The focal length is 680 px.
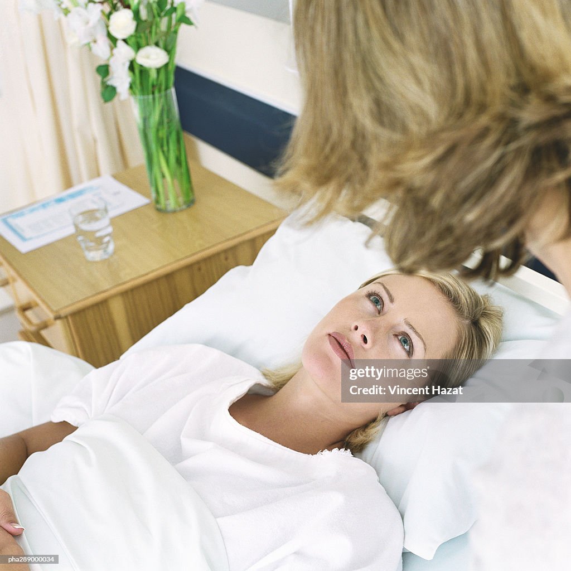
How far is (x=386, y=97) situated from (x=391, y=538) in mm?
769

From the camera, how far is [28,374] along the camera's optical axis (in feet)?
5.35

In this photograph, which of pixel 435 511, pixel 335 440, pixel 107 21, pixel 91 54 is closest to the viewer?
pixel 435 511

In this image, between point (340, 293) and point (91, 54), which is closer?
point (340, 293)

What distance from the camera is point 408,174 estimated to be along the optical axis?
628mm

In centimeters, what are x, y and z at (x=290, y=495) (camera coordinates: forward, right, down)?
(117, 1, 36)

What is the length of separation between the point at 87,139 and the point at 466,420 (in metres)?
1.91

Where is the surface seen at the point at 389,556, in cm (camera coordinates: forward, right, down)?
(110, 17, 44)

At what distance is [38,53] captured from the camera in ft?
7.79

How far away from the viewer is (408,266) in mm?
696

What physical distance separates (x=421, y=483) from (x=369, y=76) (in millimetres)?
735

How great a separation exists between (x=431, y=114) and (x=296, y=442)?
852mm

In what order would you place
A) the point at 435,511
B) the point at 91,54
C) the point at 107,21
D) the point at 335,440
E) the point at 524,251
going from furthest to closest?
the point at 91,54, the point at 107,21, the point at 335,440, the point at 435,511, the point at 524,251

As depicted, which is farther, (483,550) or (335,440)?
(335,440)

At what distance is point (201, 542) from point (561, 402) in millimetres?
644

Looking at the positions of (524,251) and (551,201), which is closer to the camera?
(551,201)

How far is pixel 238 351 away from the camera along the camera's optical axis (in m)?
1.60

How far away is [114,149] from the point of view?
2.66 metres

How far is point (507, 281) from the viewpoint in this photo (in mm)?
1350

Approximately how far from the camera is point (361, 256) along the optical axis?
59.6 inches

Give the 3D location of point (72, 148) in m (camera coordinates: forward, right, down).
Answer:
(2.57, -0.80, -0.52)

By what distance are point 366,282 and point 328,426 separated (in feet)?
1.00

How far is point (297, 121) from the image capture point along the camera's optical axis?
756mm
